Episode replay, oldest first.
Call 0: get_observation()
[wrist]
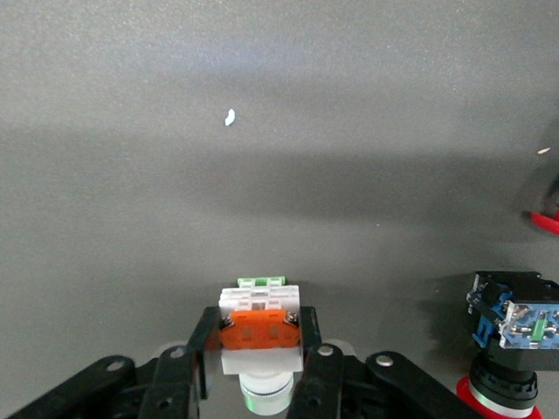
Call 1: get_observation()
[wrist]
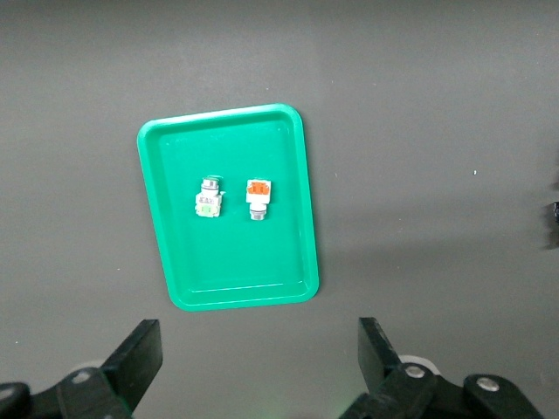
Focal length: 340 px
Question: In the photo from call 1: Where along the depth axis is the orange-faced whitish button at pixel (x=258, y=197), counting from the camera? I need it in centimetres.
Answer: The camera depth at the orange-faced whitish button at pixel (x=258, y=197) is 55.1 centimeters.

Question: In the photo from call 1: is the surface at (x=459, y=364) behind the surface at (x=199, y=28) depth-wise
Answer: yes

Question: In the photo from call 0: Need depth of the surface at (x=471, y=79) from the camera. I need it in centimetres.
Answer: The surface at (x=471, y=79) lies at roughly 14.1 centimeters from the camera.

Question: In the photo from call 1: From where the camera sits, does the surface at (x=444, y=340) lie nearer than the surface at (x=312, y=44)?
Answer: no

